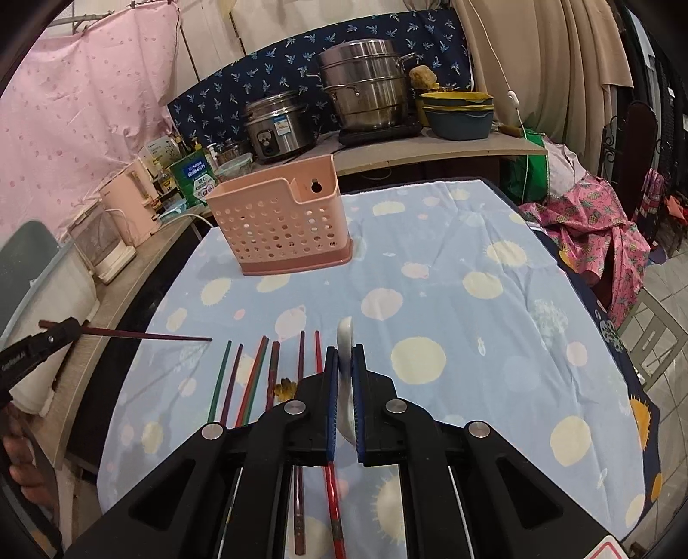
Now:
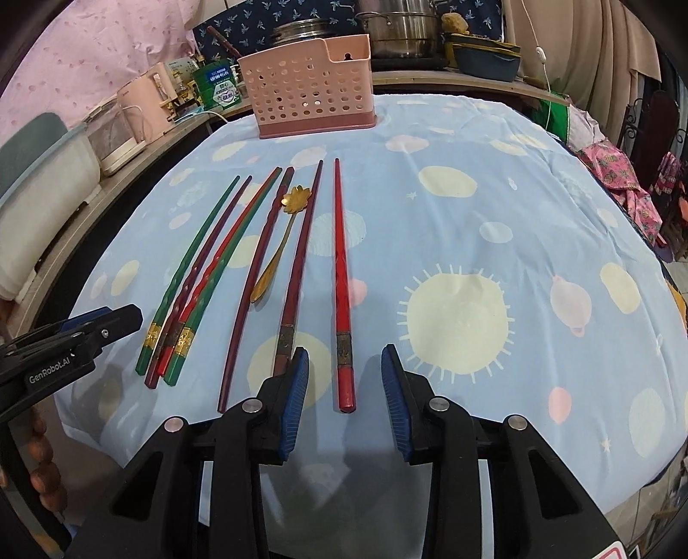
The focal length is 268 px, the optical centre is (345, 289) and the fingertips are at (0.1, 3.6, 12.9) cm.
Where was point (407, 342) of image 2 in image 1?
[377, 521]
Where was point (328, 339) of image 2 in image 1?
[326, 520]
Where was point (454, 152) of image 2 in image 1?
[428, 308]
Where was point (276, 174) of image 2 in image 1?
[264, 346]
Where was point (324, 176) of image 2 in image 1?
[306, 358]
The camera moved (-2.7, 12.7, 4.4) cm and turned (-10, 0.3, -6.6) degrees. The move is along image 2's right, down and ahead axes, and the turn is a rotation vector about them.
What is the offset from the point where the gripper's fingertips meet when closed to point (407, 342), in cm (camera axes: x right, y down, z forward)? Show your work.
In image 1: (377, 521)
Lens distortion: too large to triangulate
Depth by eye ≈ 13.1 cm
Right of the camera = (x - centre x) * depth / focal length = (407 - 345) * 13.1 / 268 = 3.0 cm
Down from the camera = (y - centre y) * depth / focal length = (342 - 289) * 13.1 / 268 = 2.6 cm
Offset = (right, down, depth) - fingertips = (3.0, 2.6, 13.1) - (0.1, 3.6, 12.9) = (2.9, -1.0, 0.2) cm
Is that point where the fingertips would close? maybe
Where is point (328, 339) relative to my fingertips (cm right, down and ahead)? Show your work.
In image 1: (326, 520)
Lens distortion: too large to triangulate
Depth by eye ≈ 13.9 cm
Right of the camera = (x - centre x) * depth / focal length = (328 - 345) * 13.9 / 268 = -0.9 cm
Down from the camera = (y - centre y) * depth / focal length = (339 - 289) * 13.9 / 268 = 2.6 cm
Offset = (right, down, depth) - fingertips = (-0.9, 2.6, 13.9) - (0.1, 3.6, 12.9) = (-1.0, -1.0, 1.0) cm
Is that point where the fingertips would close? maybe
